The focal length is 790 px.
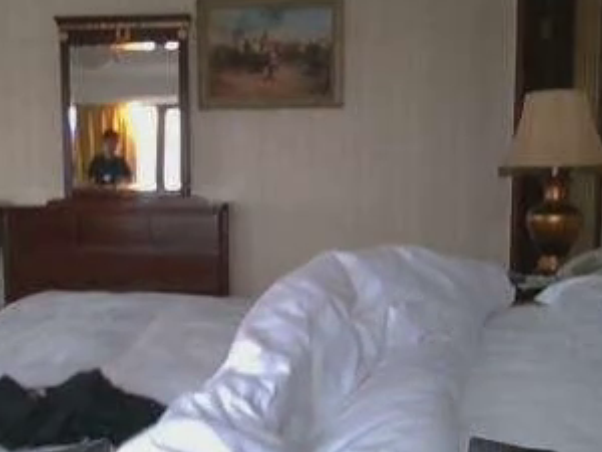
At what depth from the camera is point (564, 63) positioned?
415.3cm

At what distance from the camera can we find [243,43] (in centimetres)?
431.1

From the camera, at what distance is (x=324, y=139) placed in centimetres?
436.5

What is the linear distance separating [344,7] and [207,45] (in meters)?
0.758

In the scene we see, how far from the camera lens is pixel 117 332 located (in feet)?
6.013

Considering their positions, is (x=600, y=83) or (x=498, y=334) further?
(x=600, y=83)

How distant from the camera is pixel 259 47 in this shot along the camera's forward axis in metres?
4.315

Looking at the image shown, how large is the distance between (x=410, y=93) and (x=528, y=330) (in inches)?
95.27

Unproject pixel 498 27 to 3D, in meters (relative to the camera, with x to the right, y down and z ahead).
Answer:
(1.051, -1.057, 4.372)

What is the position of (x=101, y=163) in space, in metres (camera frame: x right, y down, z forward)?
(-1.096, -0.337, 4.295)

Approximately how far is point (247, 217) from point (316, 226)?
0.378 metres

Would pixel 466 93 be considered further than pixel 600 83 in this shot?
Yes

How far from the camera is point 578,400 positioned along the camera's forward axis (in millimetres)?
1475

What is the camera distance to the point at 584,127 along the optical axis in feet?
10.023

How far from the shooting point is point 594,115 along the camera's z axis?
3299 mm

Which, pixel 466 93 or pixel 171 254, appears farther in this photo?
pixel 466 93

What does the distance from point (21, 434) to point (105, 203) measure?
2903mm
